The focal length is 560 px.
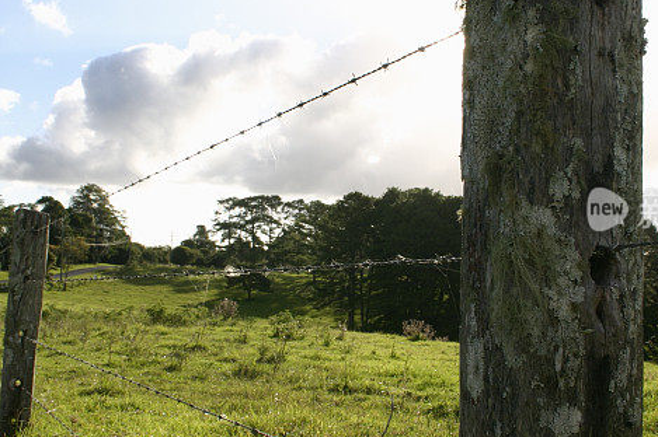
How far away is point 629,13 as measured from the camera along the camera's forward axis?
171 centimetres

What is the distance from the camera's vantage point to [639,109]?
5.56ft

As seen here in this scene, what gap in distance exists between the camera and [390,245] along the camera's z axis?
133ft

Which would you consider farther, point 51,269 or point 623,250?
point 51,269

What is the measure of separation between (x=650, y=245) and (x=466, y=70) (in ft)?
2.53

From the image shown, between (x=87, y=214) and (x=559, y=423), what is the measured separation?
8119 centimetres

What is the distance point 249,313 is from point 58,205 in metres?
43.9

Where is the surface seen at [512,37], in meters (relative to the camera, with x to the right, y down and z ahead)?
(0.55, -0.54, 1.65)

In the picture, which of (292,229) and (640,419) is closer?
(640,419)

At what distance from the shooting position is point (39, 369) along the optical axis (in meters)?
11.7

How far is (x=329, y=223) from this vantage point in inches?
1817

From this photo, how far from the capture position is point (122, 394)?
8.97 metres

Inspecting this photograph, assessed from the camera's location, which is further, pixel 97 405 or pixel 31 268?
pixel 97 405

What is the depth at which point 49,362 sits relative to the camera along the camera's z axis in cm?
1267

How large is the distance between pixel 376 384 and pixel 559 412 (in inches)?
355

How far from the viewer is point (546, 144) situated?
5.19 ft

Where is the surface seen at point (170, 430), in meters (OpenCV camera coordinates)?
(-1.77, 2.38, 6.36)

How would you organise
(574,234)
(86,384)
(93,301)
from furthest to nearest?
(93,301) > (86,384) > (574,234)

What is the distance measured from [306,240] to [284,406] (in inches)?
1773

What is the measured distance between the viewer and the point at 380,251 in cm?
4140

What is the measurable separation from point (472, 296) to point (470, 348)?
16 centimetres

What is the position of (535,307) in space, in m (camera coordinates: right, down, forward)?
(0.58, 0.25, 1.56)

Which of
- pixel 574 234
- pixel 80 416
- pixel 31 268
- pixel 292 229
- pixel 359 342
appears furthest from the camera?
pixel 292 229
